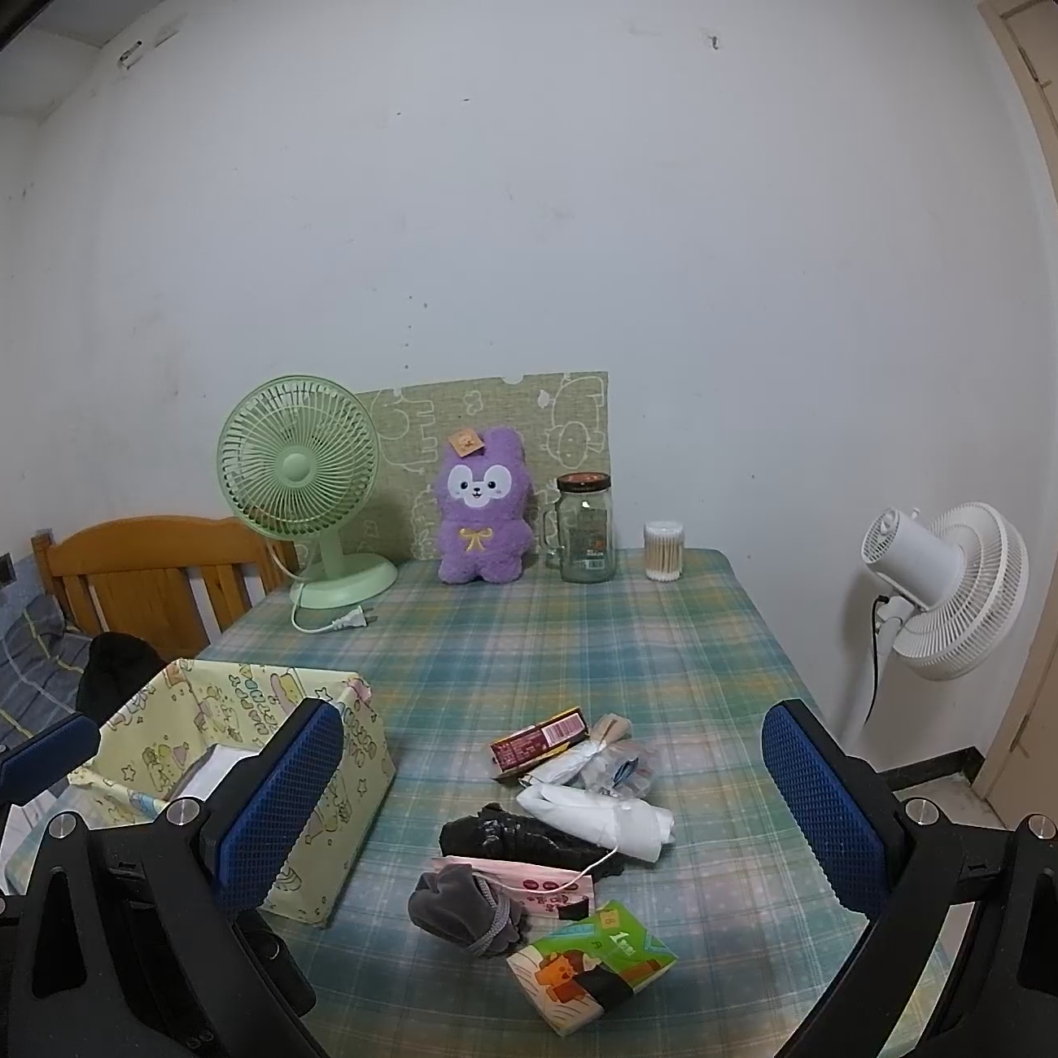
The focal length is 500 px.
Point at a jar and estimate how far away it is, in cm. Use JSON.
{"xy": [582, 512], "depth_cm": 66.1}
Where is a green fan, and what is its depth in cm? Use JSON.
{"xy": [297, 446], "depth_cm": 54.9}
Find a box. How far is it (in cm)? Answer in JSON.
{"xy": [198, 706], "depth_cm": 34.6}
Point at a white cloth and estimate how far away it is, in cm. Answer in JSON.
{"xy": [636, 828], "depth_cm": 24.1}
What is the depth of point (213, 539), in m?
0.794
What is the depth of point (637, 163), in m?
0.576
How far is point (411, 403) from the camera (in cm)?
72.9
